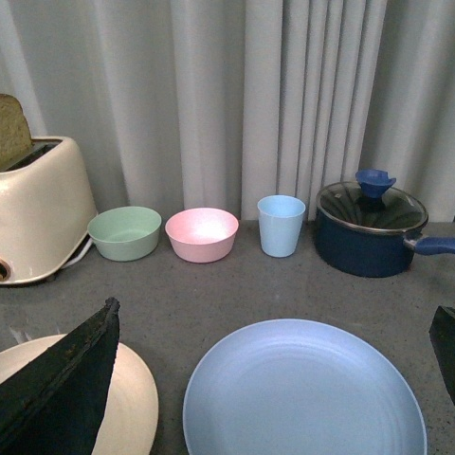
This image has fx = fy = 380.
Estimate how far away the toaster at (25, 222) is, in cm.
51.2
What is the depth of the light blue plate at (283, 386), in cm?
38.0
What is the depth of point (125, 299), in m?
0.520
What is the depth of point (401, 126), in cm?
63.0
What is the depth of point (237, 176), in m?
0.691
